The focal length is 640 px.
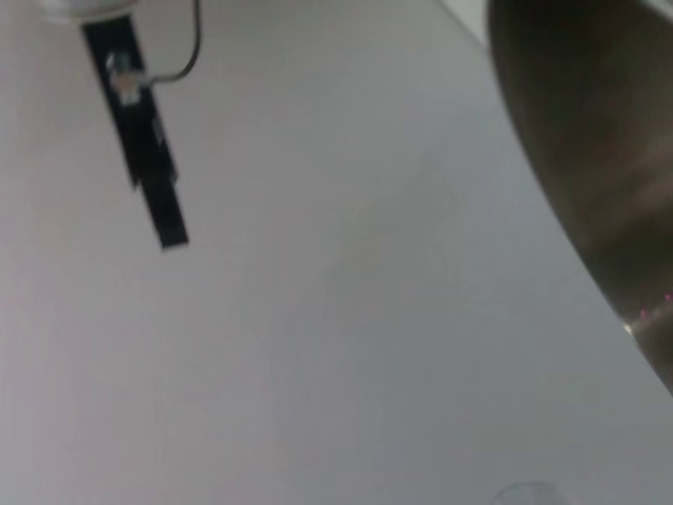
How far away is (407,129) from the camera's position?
1.592 ft

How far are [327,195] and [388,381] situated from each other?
144mm

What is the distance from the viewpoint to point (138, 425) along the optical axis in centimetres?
45.4

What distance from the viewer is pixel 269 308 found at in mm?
466

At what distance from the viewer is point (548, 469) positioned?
17.56 inches

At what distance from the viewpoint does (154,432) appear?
17.87 inches

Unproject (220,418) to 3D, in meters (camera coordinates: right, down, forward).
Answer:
(-0.077, 0.116, 0.455)

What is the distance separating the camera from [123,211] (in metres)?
0.475

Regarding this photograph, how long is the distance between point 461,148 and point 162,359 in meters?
0.269

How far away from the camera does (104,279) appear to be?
46.8cm

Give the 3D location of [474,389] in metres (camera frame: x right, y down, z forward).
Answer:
(0.103, 0.095, 0.456)

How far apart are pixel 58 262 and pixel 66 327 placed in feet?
0.158

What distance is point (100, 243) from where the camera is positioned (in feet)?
1.547

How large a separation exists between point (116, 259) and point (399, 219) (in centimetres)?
20.9

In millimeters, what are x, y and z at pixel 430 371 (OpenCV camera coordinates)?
(72, 83, 458)

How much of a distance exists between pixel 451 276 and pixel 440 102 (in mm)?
133

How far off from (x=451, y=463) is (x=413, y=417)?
4.0cm

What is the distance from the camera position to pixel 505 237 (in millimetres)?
474
